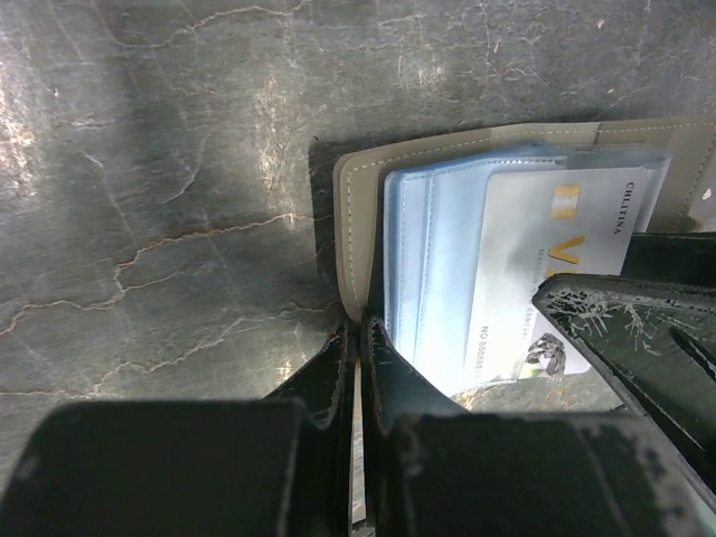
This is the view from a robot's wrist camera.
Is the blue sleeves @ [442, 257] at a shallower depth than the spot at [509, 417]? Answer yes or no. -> no
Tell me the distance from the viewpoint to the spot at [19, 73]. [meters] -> That's 0.09m.
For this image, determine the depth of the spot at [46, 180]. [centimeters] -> It's roughly 10cm from the lens.
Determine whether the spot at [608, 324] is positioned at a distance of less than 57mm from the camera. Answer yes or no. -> no
